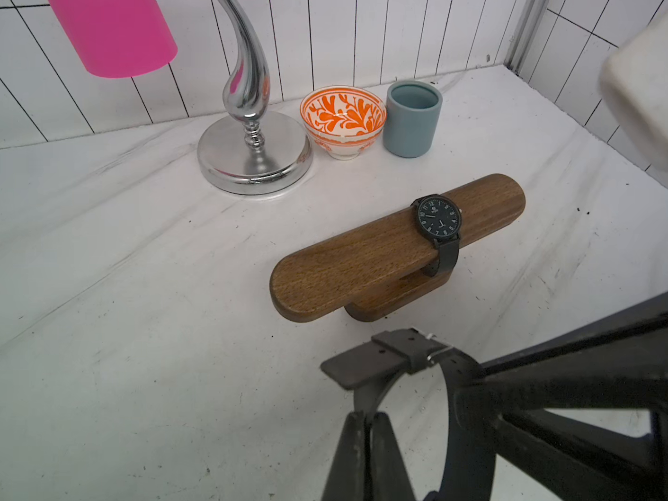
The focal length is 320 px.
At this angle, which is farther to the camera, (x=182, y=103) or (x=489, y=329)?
(x=182, y=103)

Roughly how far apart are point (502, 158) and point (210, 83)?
458 mm

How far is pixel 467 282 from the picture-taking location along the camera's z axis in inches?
13.09

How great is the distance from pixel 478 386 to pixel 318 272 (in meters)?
0.15

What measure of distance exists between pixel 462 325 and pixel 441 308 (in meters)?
0.03

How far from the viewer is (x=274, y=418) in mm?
262

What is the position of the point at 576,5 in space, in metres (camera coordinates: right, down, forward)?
(0.440, -0.417, 0.535)

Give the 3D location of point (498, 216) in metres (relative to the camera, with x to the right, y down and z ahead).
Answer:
(0.153, -0.029, 0.283)

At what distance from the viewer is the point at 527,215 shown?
15.25 inches

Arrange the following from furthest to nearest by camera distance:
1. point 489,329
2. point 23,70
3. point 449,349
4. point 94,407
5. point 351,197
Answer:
point 23,70, point 351,197, point 489,329, point 94,407, point 449,349

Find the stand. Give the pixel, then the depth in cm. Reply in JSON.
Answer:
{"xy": [359, 261], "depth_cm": 25.1}

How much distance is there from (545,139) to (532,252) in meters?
0.23

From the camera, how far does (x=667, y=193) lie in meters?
0.42

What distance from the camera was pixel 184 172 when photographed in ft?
1.38

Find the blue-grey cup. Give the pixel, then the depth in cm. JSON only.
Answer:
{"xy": [412, 119], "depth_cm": 40.1}

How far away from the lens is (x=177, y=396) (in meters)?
0.27

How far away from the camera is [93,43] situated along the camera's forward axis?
291 millimetres

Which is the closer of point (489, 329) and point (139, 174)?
point (489, 329)

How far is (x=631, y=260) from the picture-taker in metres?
0.35
